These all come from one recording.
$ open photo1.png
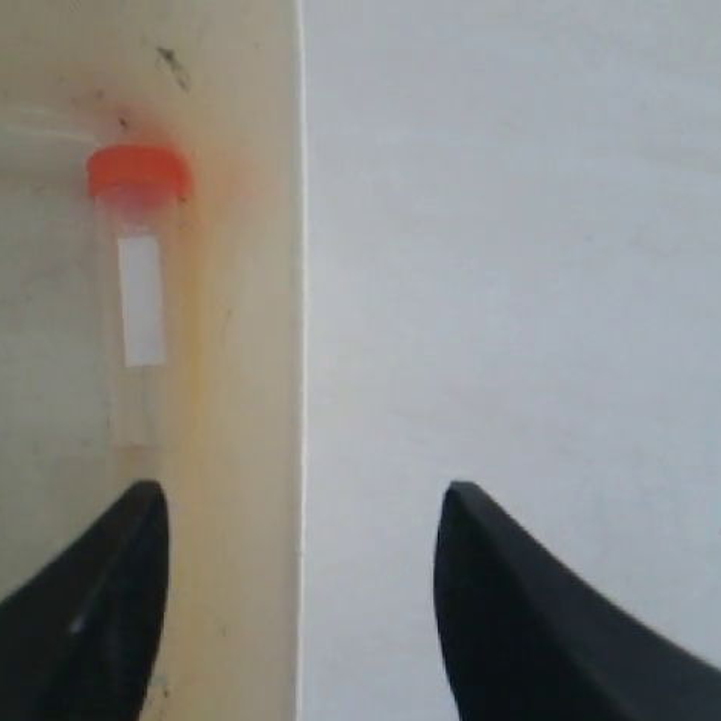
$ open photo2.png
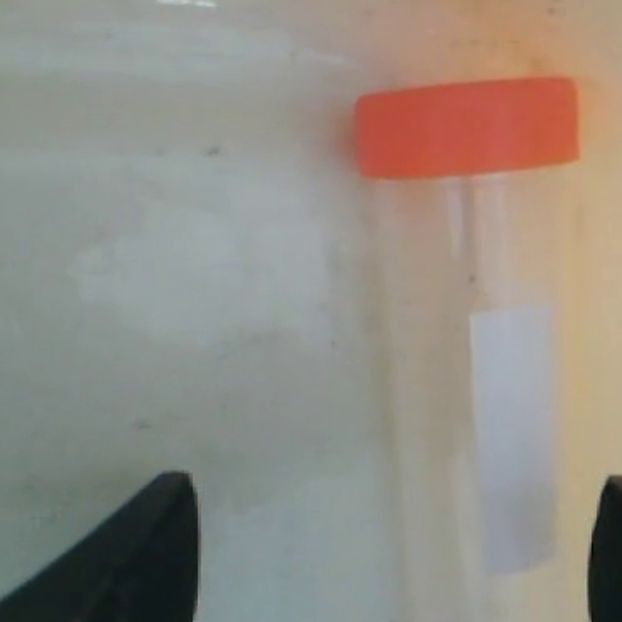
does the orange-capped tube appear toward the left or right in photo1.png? Left.
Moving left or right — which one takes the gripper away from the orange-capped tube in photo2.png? Left.
